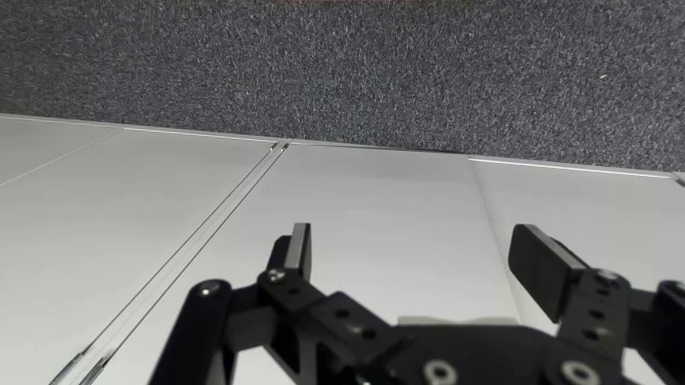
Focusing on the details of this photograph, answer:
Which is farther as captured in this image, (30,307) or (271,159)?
(271,159)

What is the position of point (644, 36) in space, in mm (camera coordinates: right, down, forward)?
(857, -433, 1022)

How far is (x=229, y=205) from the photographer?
3.149 ft

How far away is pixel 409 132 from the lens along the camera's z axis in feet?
4.21

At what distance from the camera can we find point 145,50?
1328mm

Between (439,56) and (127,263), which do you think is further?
(439,56)

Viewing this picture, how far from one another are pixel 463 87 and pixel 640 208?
23.27 inches

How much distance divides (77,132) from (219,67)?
25.12 inches

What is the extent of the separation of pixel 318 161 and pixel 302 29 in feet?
1.42

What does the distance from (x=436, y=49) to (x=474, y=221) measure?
56.4cm

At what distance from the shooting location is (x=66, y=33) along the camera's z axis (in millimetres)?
1359

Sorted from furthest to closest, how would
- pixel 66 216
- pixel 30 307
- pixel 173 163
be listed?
pixel 173 163
pixel 66 216
pixel 30 307

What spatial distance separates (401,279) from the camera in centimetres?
72.2

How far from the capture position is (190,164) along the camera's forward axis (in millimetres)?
1175

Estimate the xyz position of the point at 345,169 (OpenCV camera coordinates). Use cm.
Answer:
(2.9, -7.3, 117.2)

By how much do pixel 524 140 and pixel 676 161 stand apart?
461mm

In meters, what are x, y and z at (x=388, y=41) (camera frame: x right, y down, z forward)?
(0.163, -0.473, 1.155)

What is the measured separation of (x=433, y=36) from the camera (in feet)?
3.69

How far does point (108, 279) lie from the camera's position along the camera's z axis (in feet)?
2.32

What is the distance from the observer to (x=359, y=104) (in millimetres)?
1269

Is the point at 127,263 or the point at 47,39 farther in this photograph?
the point at 47,39

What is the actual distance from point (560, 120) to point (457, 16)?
0.47 metres

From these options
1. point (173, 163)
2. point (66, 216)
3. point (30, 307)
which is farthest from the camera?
point (173, 163)
